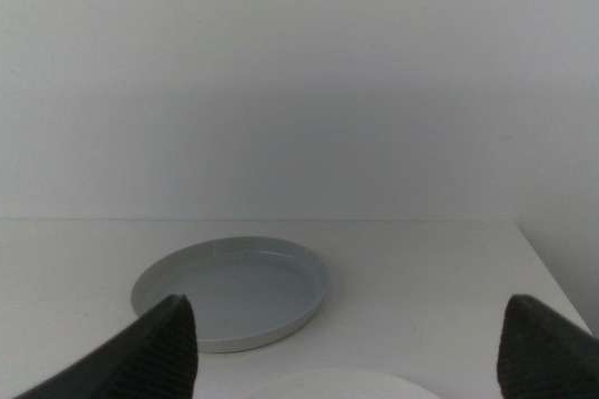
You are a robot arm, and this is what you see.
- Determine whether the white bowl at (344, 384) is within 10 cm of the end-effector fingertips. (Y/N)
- N
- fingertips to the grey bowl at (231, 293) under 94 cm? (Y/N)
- Y
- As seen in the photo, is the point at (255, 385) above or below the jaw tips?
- below
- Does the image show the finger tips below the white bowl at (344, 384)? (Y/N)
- N
